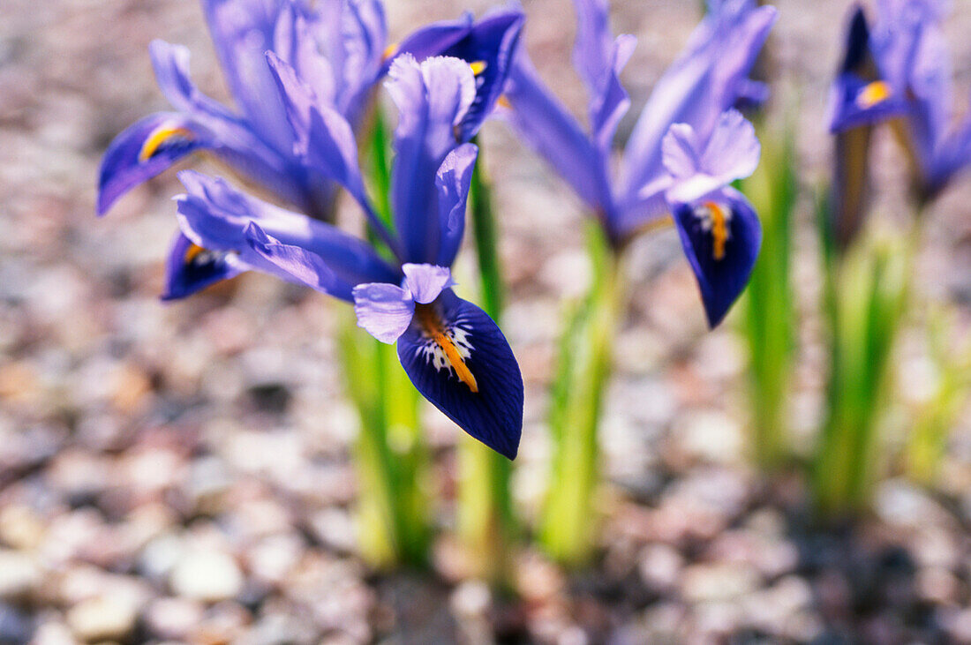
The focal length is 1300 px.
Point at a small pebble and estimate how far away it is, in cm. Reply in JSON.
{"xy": [103, 618], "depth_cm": 27.5}
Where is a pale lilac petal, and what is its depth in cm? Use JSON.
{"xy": [425, 142], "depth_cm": 21.2}
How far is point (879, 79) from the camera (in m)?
0.246
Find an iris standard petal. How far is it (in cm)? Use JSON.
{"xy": [280, 225], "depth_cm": 21.6}
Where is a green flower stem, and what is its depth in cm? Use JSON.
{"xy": [387, 421], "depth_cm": 27.1}
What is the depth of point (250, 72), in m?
0.234
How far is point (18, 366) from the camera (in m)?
0.345
